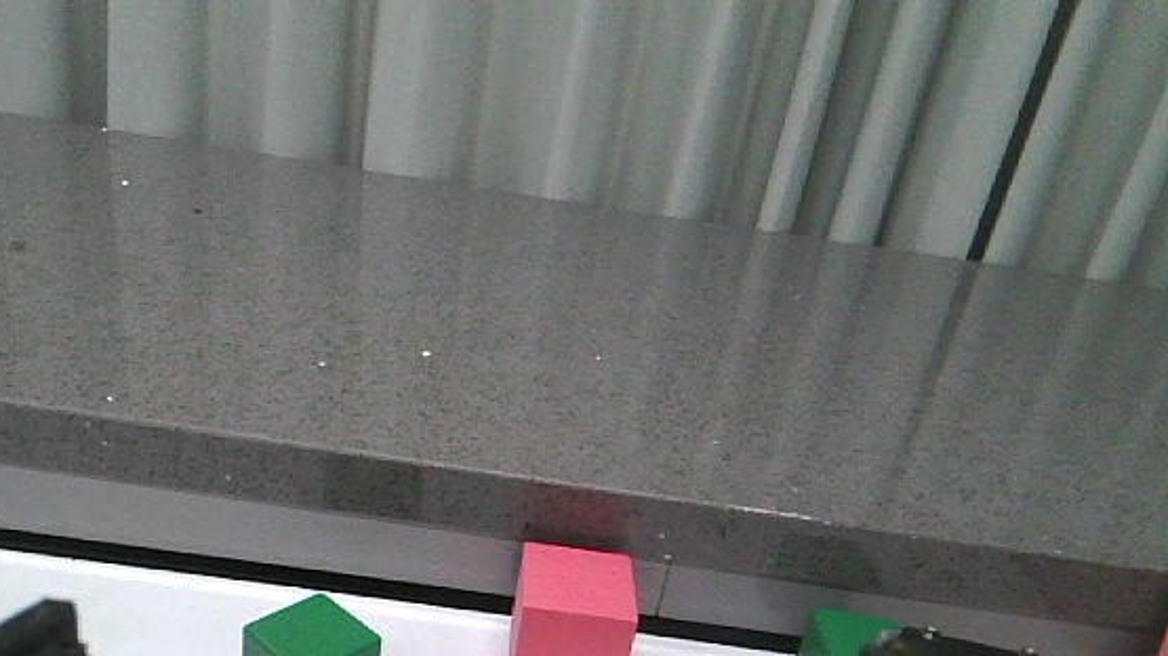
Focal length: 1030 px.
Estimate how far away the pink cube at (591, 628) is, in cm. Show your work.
True size ≈ 6.0 cm
Opposite edges: (515, 618), (634, 634)
Size in the image = √((634 - 515)² + (634 - 618)²) = 120 px
Distance = focal length · true size / size in the image = 1030 · 6.0 / 120 = 51.5 cm
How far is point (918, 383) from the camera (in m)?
0.768
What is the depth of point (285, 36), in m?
1.053
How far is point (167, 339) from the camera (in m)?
0.660
